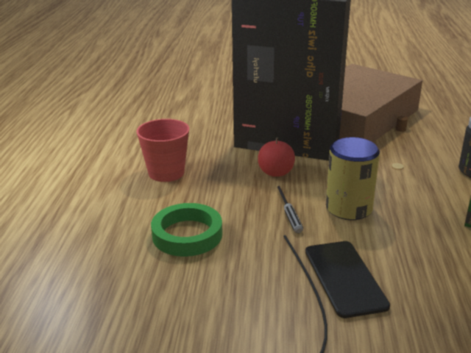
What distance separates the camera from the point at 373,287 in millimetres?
766

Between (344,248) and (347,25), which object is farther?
(347,25)

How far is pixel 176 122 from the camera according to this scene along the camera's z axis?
1.04 meters

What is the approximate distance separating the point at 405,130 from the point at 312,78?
280 millimetres

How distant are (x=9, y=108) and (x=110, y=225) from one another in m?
0.56

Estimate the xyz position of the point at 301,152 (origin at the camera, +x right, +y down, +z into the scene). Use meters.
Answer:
(0.122, -0.044, 1.094)

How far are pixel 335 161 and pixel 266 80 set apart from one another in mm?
242

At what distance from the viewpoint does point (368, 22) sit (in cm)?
188.9

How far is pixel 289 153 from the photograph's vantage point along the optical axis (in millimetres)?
1009

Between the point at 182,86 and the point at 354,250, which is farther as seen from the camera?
the point at 182,86

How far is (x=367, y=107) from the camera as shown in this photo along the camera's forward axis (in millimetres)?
1124

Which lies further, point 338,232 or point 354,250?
point 338,232

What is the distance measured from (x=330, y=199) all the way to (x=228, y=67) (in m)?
0.71

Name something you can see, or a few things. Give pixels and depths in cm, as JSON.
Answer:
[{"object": "can", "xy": [352, 178], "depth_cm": 87.5}]

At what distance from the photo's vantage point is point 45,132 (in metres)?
1.21

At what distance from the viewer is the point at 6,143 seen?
116.2 centimetres

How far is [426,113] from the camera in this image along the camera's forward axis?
49.78 inches

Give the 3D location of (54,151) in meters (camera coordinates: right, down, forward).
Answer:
(-0.345, -0.049, 1.132)
